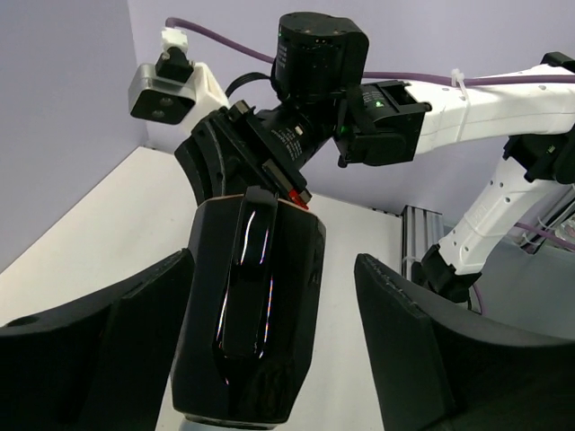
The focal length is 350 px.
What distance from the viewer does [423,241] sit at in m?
0.81

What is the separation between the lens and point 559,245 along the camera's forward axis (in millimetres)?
853

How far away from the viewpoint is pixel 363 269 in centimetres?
14.0

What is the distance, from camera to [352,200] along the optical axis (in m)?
0.92

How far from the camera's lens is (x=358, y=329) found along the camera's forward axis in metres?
0.63

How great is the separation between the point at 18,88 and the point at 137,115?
0.43 metres

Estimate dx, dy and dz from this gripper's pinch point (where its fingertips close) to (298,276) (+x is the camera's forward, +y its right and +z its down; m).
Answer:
(0.040, 0.013, 0.014)

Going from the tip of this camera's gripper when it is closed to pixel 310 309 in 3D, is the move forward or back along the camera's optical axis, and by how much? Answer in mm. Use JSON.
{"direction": "forward", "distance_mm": 45}

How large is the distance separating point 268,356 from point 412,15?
0.67 m

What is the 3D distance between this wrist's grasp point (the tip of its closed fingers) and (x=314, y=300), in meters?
0.06

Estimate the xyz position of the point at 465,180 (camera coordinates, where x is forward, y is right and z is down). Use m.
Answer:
(0.813, 0.418, -0.088)

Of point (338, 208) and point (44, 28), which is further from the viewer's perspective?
point (338, 208)

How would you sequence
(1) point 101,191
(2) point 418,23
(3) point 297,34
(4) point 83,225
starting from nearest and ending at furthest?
(3) point 297,34
(2) point 418,23
(4) point 83,225
(1) point 101,191

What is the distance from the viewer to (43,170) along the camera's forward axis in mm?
635

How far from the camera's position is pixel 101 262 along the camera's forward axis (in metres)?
0.65

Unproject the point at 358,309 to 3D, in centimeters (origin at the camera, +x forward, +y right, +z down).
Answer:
(65.9, 13.5, 17.2)

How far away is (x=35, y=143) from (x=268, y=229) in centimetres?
62.1

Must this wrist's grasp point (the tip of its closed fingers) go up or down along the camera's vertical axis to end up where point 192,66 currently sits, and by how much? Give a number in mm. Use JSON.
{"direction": "up", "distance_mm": 131}

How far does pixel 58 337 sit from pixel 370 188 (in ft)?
2.85

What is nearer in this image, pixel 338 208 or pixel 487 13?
pixel 487 13

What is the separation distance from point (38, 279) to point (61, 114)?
301 millimetres

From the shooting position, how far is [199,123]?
245mm

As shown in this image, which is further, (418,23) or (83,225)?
(83,225)

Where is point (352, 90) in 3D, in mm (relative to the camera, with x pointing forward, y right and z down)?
(292, 55, -106)

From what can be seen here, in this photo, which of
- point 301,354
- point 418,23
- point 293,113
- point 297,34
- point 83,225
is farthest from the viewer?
point 83,225

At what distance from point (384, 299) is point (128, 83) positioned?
863 millimetres

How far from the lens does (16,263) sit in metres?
0.62
